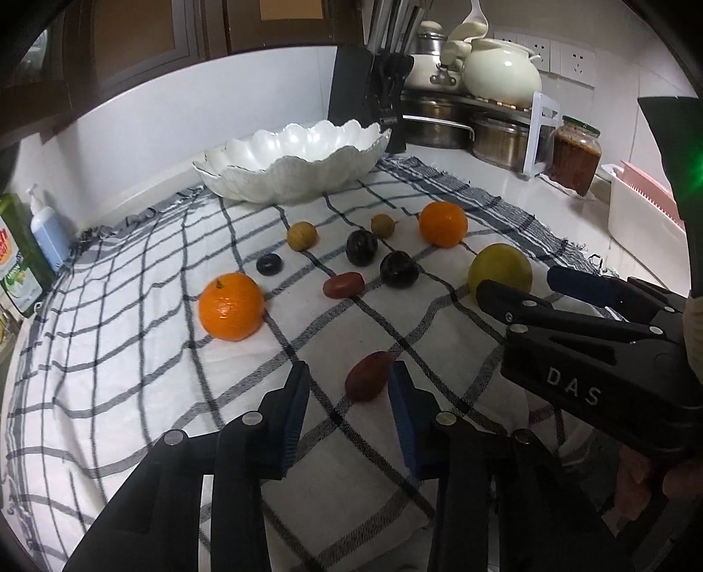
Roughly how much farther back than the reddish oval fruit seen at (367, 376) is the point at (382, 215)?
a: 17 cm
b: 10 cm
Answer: b
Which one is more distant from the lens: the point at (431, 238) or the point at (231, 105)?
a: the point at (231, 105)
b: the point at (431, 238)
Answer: a
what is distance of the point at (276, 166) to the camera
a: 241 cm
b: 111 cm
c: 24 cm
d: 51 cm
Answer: c
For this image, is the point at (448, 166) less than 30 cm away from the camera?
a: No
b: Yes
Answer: a
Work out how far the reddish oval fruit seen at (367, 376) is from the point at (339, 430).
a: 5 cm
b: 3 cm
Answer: b
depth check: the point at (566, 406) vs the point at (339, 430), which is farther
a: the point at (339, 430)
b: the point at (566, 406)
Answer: a
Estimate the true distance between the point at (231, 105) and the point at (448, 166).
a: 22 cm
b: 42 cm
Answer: b
